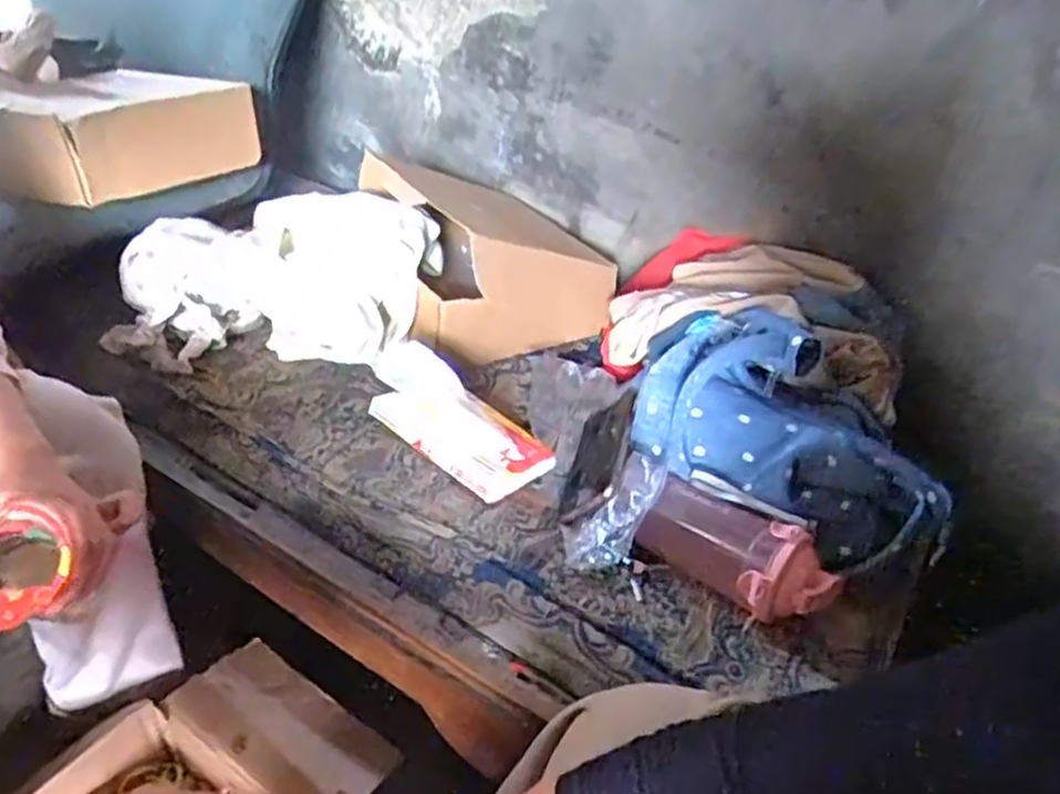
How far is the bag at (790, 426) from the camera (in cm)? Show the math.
Endpoints: (650, 349), (949, 536)
Physical size ≈ 34.5 cm
Size in pixels = √((949 − 650)² + (536 − 349)²) = 353 px
Focal length ≈ 760 px
Depth = focal length × physical size ÷ size in pixels = 760 × 34.5 ÷ 353 = 74.3 cm
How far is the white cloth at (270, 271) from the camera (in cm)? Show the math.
Endpoints: (119, 282), (444, 267)
Physical size ≈ 38.4 cm
Size in pixels = √((444 − 119)² + (282 − 267)²) = 325 px
Depth = focal length × physical size ÷ size in pixels = 760 × 38.4 ÷ 325 = 89.8 cm
